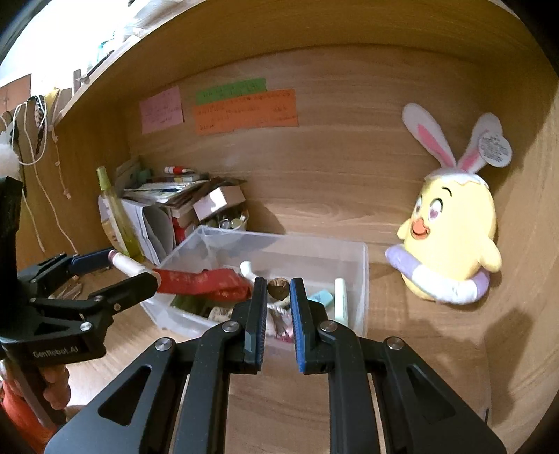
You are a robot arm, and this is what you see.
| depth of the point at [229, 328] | 7.5 cm |
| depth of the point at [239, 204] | 42.3 cm |
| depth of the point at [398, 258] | 23.6 cm |
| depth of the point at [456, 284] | 16.8 cm |
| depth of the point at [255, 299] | 9.7 cm |
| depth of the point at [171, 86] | 33.9 cm |
